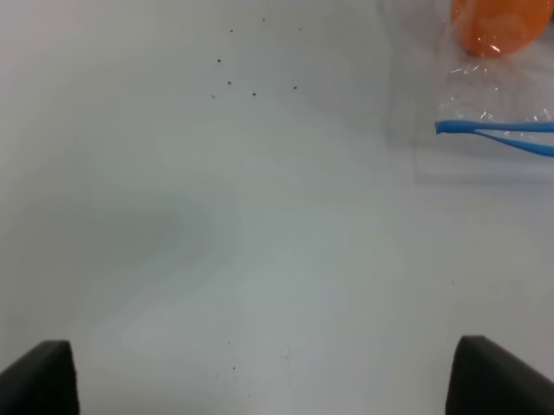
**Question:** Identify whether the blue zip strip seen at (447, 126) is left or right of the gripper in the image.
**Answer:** Right

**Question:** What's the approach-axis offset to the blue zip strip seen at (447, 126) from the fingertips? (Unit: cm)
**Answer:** 17.9 centimetres

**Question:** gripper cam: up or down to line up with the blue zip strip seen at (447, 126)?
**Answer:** Up

